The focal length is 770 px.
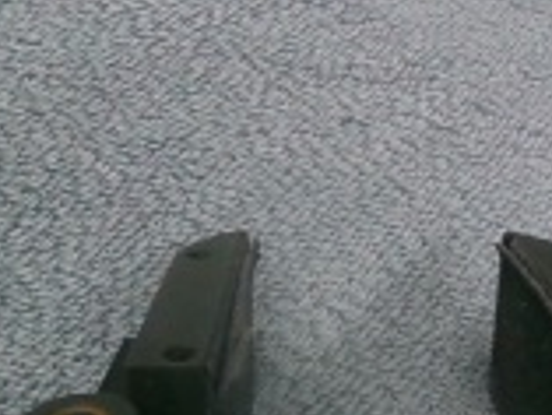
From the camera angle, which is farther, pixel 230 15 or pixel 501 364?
pixel 230 15

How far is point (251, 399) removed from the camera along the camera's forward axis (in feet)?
0.275

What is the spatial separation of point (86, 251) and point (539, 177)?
78 millimetres

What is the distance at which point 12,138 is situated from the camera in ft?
0.362

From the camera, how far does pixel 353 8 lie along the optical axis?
0.153 m

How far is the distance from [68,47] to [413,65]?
0.204 feet

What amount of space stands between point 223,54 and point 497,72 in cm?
5.4

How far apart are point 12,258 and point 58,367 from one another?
16mm

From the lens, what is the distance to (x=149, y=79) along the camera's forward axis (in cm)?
12.8

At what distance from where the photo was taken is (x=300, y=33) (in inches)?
5.69

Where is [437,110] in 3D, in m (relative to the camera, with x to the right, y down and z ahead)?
(0.029, -0.017, 0.137)

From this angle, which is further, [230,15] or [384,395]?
[230,15]

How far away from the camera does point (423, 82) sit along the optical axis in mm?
142

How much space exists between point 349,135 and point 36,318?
0.195 feet

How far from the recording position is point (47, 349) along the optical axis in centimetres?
9.2

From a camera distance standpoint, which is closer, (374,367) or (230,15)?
(374,367)

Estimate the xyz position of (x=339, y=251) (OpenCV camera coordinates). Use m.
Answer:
(0.009, 0.006, 0.108)

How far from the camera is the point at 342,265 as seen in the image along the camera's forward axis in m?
0.106

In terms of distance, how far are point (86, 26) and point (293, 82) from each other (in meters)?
0.036

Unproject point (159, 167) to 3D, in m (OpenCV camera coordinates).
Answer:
(-0.017, -0.006, 0.114)

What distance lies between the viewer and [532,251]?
0.298ft
